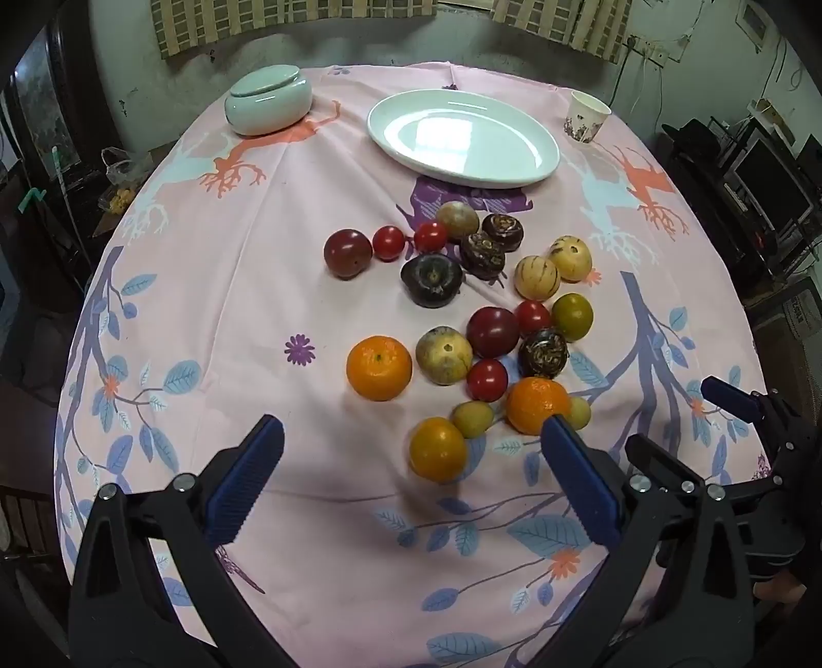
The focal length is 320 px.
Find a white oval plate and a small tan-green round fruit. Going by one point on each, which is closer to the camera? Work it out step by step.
White oval plate: pixel (461, 137), depth ≈ 37.4 cm
Small tan-green round fruit: pixel (472, 418), depth ≈ 20.5 cm
Compare the depths: 20.5 < 37.4
Answer: small tan-green round fruit
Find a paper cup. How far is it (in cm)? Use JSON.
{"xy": [586, 116], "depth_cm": 35.8}
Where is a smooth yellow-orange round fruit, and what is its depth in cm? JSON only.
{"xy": [437, 453], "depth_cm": 18.2}
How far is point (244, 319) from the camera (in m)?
0.242
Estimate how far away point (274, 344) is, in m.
0.236
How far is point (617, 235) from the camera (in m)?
0.324
